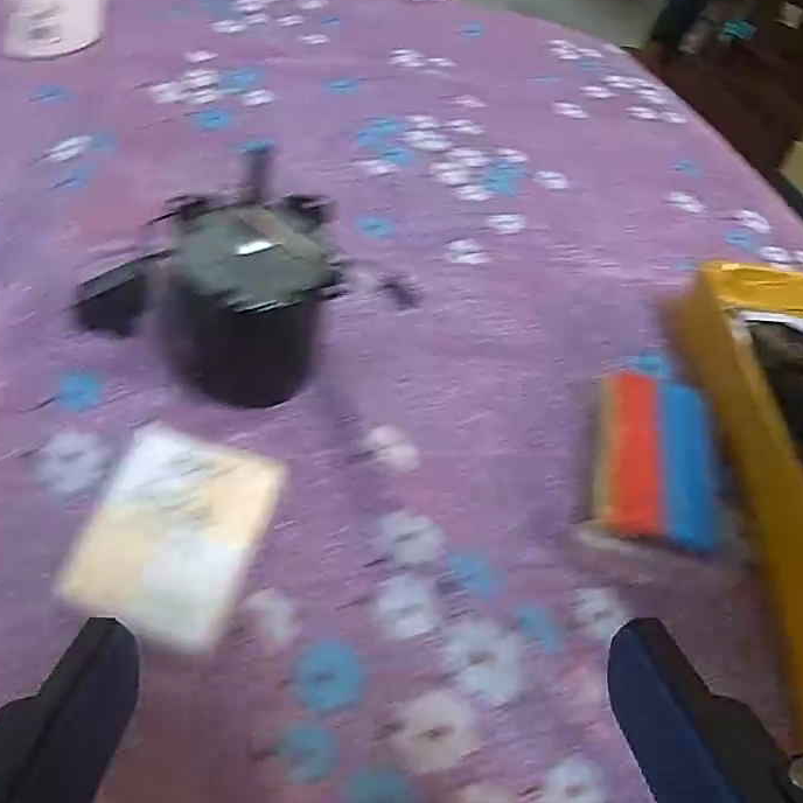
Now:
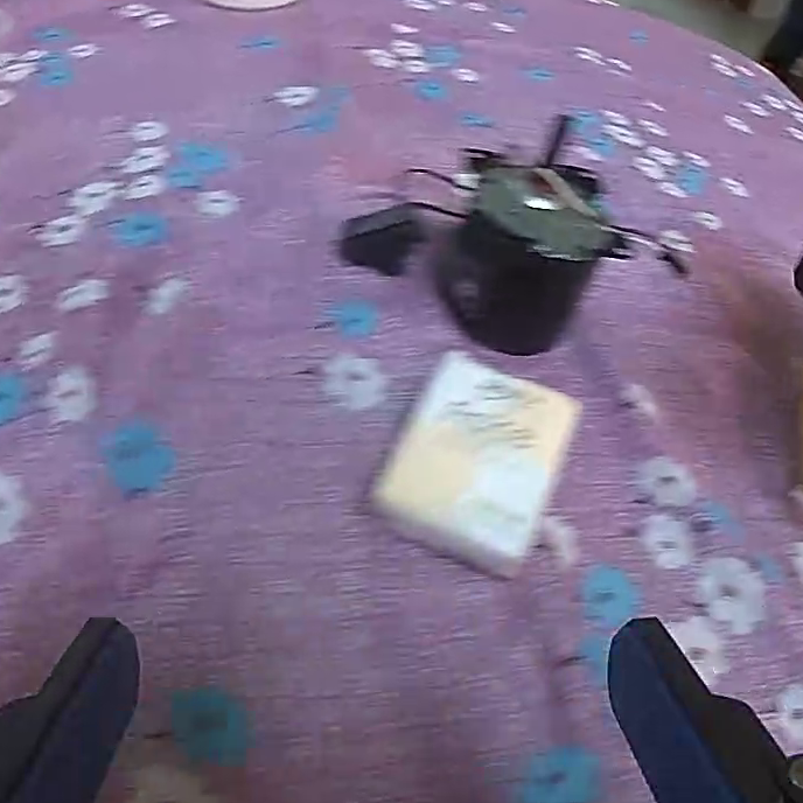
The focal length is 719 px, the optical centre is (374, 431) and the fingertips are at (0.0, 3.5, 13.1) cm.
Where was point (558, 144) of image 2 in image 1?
[268, 178]
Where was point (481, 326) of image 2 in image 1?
[210, 382]
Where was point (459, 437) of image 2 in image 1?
[142, 520]
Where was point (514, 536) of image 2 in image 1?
[196, 624]
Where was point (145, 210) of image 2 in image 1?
out of view
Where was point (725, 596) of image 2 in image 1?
[478, 664]
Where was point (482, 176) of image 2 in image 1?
[189, 225]
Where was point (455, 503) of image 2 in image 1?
[131, 594]
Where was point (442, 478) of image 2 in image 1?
[121, 568]
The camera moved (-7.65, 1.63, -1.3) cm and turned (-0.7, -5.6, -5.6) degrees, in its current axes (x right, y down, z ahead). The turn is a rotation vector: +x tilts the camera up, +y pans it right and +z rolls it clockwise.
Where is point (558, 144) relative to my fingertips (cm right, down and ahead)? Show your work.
Same point in image 1: (268, 178)
Lens distortion: too large to triangulate
Estimated depth ≈ 24.5 cm
Right of the camera ≈ 6.8 cm
Down from the camera ≈ -10.7 cm
From the fingertips = (right, down, depth) - fingertips = (6.8, -10.7, 24.5) - (0.0, 3.5, 13.1) = (6.8, -14.2, 11.4) cm
Would the fingertips close on that exact spot? no
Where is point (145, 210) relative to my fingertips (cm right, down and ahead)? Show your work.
Same point in image 1: out of view, so can't triangulate
Estimated depth ≈ 30.0 cm
Right of the camera ≈ -10.3 cm
Down from the camera ≈ -9.9 cm
From the fingertips = (right, down, depth) - fingertips = (-10.3, -9.9, 30.0) - (0.0, 3.5, 13.1) = (-10.3, -13.4, 16.9) cm
Would the fingertips close on that exact spot? no
